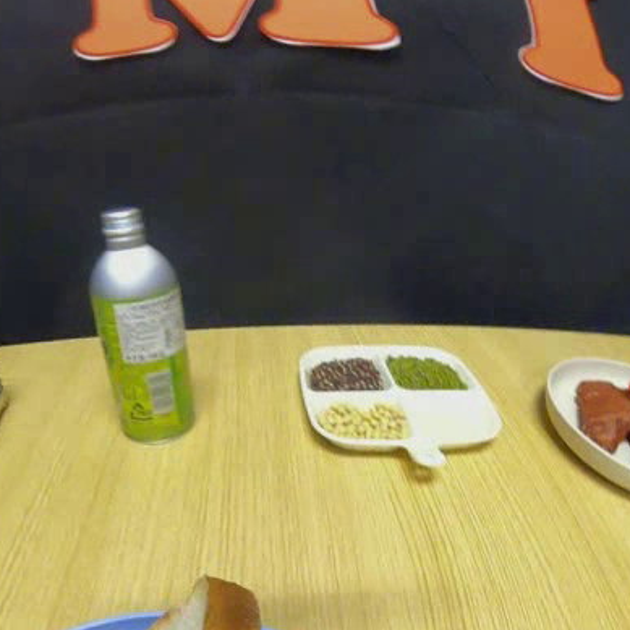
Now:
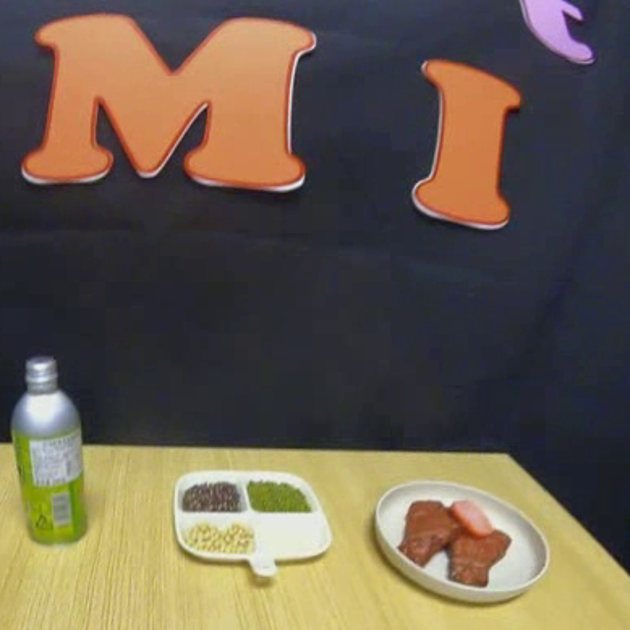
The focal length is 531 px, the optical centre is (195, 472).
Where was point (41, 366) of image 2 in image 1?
[121, 215]
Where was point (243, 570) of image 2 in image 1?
[398, 461]
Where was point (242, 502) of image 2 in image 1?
[383, 380]
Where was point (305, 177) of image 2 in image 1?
[399, 36]
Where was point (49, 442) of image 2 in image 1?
[139, 306]
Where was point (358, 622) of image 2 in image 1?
[546, 527]
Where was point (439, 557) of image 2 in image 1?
[624, 448]
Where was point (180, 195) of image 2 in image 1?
[260, 59]
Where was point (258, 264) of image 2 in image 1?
[363, 121]
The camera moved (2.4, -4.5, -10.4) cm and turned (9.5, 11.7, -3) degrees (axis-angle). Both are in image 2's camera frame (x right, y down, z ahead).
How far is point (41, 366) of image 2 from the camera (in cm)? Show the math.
Match in image 1: (121, 215)
Lens distortion: too large to triangulate
Estimated depth: about 42.9 cm
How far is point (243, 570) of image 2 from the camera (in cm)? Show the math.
Match in image 1: (398, 461)
Lens distortion: too large to triangulate
Estimated depth: about 49.2 cm
